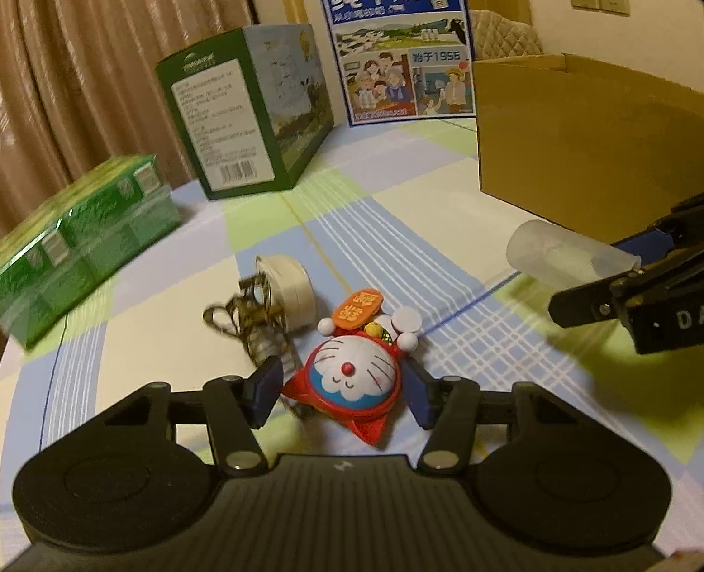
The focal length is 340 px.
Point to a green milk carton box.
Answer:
(243, 120)

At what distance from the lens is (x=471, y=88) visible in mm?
454

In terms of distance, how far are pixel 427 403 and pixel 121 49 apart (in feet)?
4.697

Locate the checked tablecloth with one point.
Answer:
(442, 229)

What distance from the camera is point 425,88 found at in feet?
1.548

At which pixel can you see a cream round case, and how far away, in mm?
[287, 288], 192 mm

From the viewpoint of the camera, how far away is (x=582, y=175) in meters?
0.201

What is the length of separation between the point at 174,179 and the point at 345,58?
0.988 meters

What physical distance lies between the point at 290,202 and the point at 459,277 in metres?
0.213

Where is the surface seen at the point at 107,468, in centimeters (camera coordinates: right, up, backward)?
(-4.8, -3.7, -4.6)

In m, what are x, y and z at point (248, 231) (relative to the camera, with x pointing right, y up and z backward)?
(-0.104, 0.055, -0.328)

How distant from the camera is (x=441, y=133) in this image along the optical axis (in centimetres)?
45.0

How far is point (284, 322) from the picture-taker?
0.198 m

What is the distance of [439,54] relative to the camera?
1.395ft

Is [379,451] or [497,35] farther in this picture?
[497,35]

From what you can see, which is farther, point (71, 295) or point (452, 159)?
point (452, 159)

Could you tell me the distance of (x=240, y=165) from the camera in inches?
14.46

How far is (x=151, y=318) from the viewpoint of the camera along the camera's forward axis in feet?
0.832

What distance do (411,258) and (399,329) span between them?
10.3 cm

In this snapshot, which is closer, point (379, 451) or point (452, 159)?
point (379, 451)
